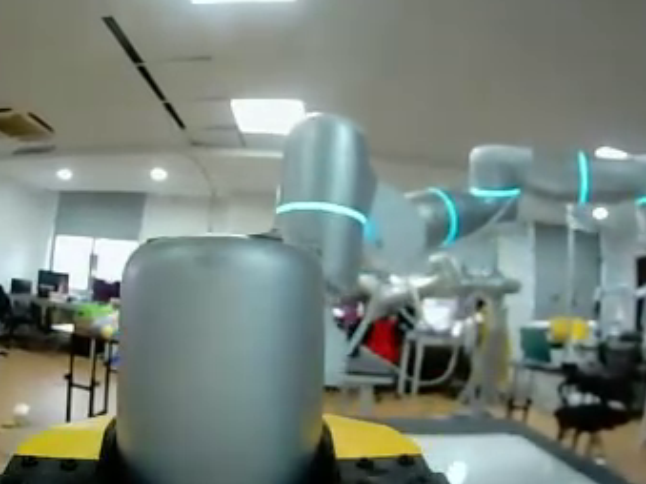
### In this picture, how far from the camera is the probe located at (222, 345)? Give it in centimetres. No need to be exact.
8cm

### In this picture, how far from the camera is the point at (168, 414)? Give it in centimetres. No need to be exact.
8cm

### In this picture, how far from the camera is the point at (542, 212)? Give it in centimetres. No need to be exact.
480cm

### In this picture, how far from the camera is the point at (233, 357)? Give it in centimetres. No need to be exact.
8cm

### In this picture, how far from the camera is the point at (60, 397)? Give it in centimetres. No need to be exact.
264cm

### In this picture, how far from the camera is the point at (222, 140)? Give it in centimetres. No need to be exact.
394cm

